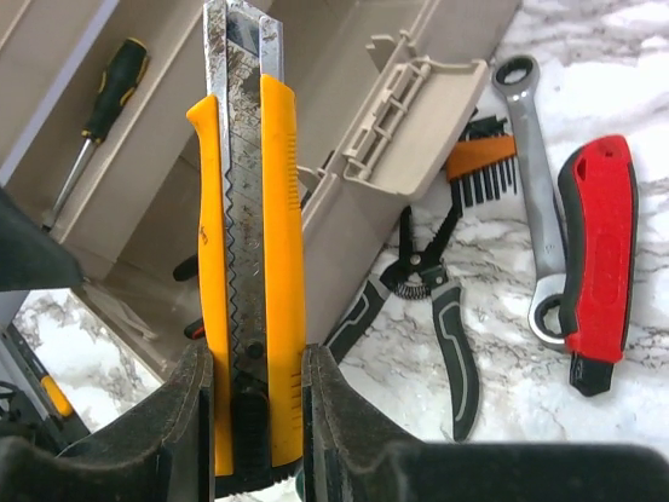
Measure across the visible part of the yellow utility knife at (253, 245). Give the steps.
Actual size ~ 2.8 cm
Opposite edges: (199, 249), (301, 243)
Size in pixels = sqrt((301 - 199)**2 + (249 - 243)**2) = 102 px
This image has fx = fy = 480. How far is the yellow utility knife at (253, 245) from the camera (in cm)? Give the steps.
Depth = focal length * actual size / size in pixels = 480 * 2.8 / 102 = 13.2 cm
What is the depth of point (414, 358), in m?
0.329
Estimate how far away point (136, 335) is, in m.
0.361
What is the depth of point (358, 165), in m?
0.284
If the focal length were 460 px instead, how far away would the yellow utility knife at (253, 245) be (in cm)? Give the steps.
Depth = focal length * actual size / size in pixels = 460 * 2.8 / 102 = 12.6 cm
